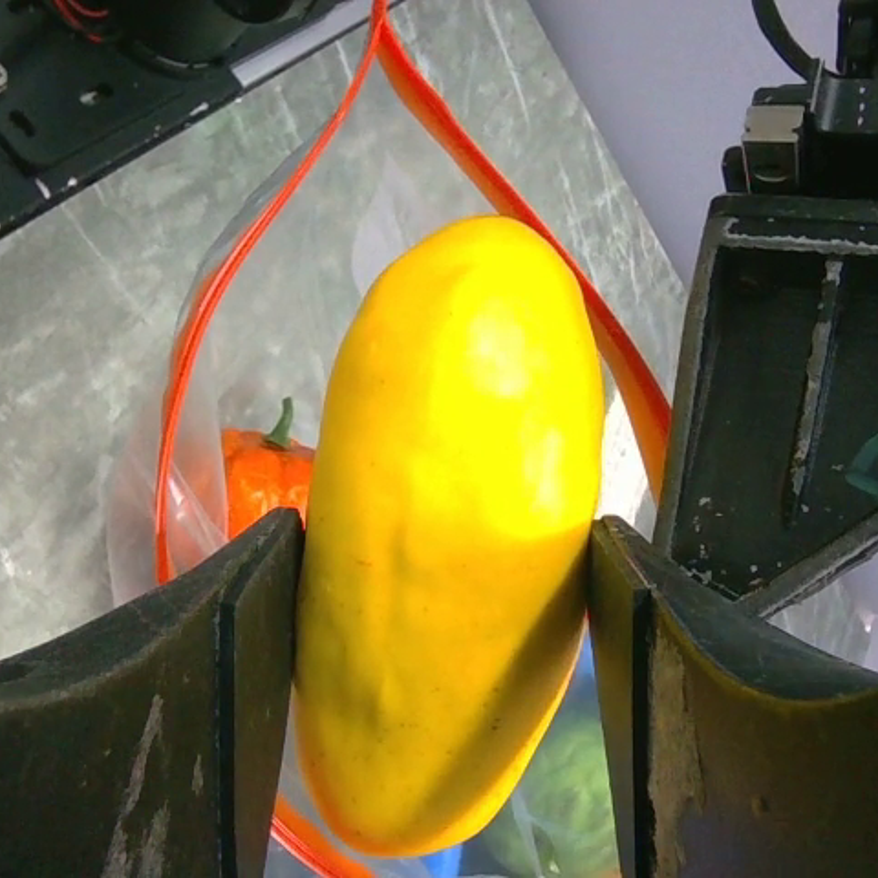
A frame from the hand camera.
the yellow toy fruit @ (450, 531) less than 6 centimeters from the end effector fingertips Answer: yep
